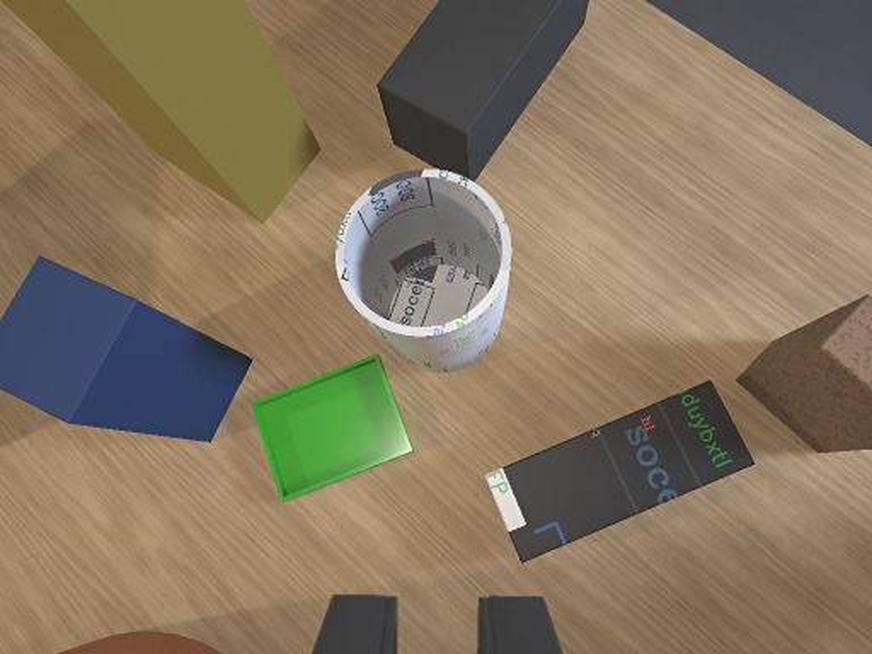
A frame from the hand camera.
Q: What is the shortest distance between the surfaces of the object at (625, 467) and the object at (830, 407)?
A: 2.2 cm
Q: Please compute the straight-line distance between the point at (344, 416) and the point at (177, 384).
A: 9.2 cm
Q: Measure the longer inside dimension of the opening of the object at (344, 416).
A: 7.1 cm
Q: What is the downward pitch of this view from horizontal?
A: 76 degrees
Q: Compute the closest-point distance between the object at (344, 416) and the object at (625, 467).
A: 4.0 cm
